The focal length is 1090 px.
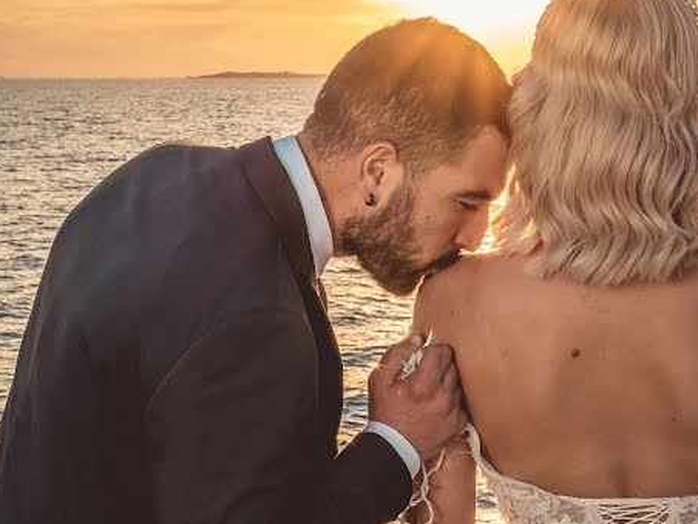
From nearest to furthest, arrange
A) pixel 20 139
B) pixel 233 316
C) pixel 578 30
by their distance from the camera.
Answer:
pixel 233 316 < pixel 578 30 < pixel 20 139

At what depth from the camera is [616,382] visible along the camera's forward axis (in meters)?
2.68

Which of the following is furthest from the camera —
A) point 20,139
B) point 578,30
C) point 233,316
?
point 20,139

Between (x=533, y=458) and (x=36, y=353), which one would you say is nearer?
(x=36, y=353)

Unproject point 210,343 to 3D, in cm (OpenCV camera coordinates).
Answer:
(-27, 16, 221)

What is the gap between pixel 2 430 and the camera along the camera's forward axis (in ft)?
8.54

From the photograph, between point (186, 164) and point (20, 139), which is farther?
point (20, 139)

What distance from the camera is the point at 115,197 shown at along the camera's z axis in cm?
247

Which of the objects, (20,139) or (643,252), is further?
(20,139)

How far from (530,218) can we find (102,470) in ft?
4.02

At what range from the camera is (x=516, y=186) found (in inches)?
114

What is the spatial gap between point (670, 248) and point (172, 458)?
127cm

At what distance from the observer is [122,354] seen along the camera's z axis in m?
2.30

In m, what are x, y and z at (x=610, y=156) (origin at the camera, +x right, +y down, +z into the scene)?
(0.64, -0.26, 2.62)

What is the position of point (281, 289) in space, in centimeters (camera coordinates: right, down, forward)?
(-14, 6, 229)

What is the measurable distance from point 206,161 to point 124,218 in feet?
0.75

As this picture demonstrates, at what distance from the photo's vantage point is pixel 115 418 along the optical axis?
92.5 inches

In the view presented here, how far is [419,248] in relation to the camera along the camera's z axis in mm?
2796

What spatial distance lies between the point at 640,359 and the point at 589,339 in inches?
5.3

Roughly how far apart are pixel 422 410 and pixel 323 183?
68cm

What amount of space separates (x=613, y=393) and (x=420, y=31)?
40.7 inches

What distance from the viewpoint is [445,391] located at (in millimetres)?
2894

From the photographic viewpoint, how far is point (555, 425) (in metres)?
2.82
